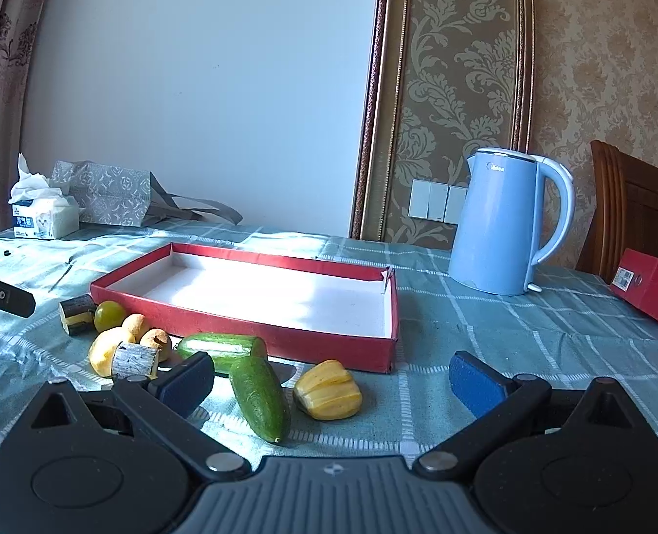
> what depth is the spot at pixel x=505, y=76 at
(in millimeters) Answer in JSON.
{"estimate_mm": 721}
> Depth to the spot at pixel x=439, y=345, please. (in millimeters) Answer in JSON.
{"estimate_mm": 361}
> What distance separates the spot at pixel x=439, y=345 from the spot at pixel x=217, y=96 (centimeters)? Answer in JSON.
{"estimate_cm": 84.3}
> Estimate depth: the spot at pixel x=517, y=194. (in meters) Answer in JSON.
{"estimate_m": 0.505}
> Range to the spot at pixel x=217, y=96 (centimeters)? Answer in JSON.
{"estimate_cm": 86.4}
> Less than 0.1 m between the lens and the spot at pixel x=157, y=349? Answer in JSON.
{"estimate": false}
